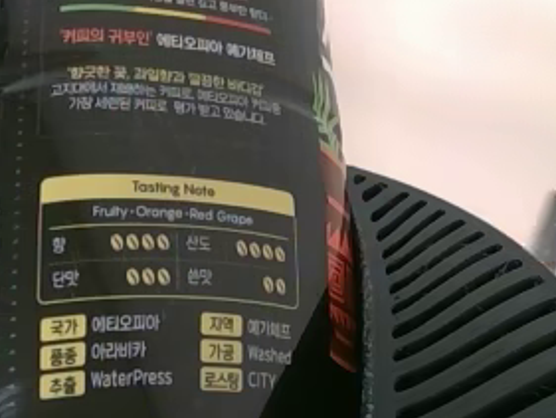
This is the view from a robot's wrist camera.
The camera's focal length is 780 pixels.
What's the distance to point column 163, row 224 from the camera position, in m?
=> 0.089 meters
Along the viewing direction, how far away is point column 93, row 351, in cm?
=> 8.4 centimeters
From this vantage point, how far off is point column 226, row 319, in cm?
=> 8.9 centimeters
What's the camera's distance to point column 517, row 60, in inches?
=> 13.8 inches
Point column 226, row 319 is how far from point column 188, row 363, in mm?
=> 7 millimeters
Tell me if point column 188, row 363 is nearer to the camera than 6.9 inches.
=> yes
